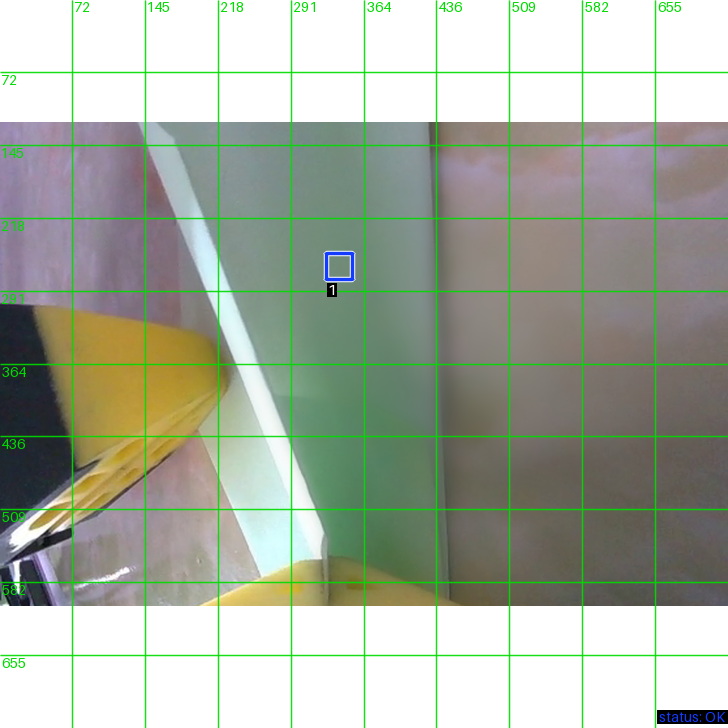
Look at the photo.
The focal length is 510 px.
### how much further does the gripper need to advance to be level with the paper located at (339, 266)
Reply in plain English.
About 2.3 cm.

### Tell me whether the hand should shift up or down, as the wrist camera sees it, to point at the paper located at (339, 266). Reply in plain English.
That's a move up.

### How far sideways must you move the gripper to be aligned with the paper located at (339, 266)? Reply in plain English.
Should be 0.3 cm right.

